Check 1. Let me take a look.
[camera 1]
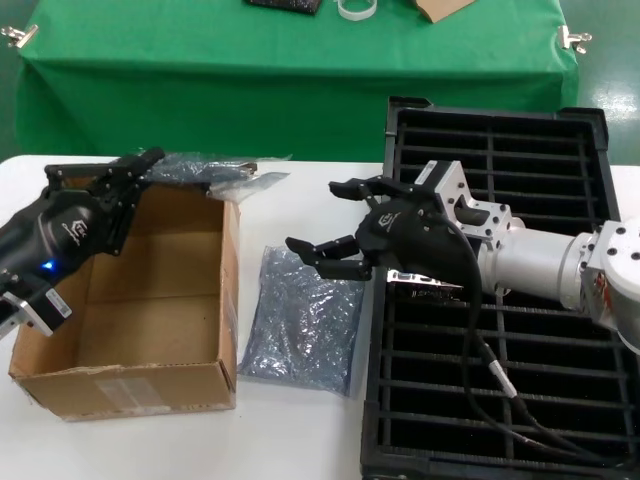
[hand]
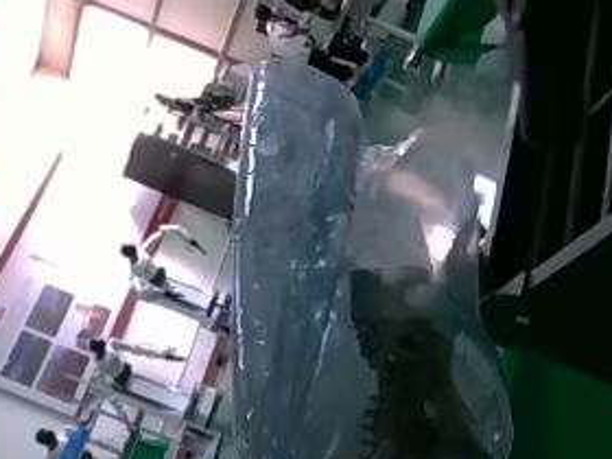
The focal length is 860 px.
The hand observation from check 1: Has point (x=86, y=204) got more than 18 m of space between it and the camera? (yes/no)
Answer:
no
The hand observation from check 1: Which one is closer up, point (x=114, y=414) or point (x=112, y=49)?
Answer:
point (x=114, y=414)
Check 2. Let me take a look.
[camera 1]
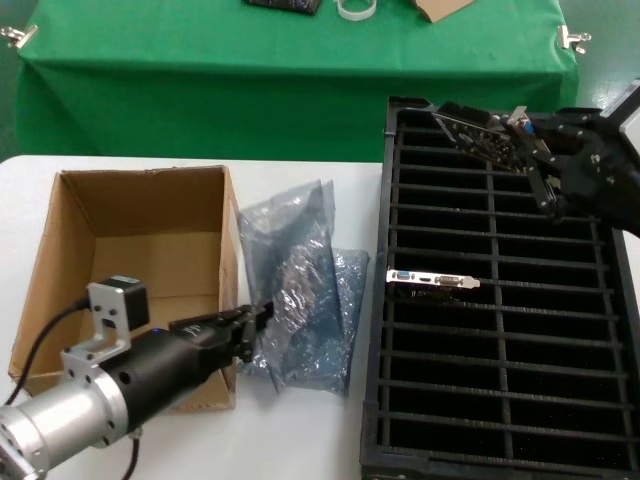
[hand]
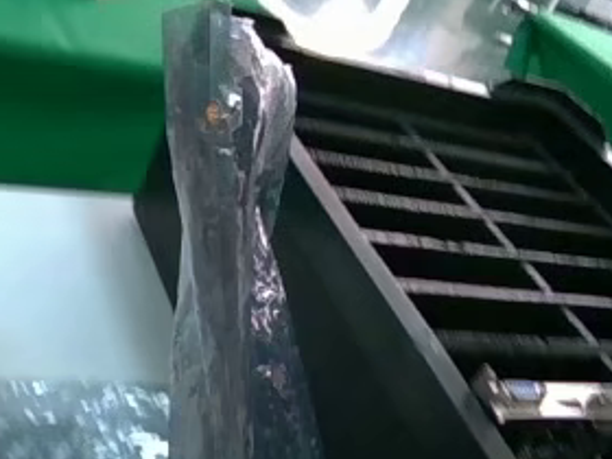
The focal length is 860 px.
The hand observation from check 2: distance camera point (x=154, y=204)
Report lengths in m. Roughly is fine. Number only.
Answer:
0.6
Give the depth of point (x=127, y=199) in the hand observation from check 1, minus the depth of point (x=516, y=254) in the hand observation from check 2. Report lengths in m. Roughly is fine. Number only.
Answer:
8.2
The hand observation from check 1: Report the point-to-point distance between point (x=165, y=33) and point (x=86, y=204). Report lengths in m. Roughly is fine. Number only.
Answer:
2.0
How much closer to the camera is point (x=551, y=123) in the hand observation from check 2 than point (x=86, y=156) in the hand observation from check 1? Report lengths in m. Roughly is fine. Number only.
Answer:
8.3
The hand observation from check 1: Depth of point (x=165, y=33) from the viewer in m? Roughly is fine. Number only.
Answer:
8.9
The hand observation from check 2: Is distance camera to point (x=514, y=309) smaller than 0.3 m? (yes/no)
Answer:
no
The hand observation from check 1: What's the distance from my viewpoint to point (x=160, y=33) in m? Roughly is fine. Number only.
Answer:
8.9
